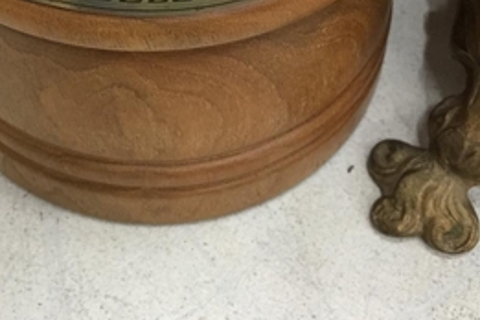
(1) Say the depth of the turned wood plinth.
Solution: 26.6 centimetres.
(2) In this picture, how far from the camera is the brass claw foot?
Solution: 29.7 centimetres.
(3) depth check: the spot at pixel column 431, row 46 beyond the spot at pixel column 160, row 170? (Y/N)
Solution: Y.
(4) Depth estimate for the spot at pixel column 348, row 21, please.
Solution: 28.4 centimetres.
(5) Give the depth of the spot at pixel column 315, row 83 relative to the camera.
Solution: 28.8 centimetres.
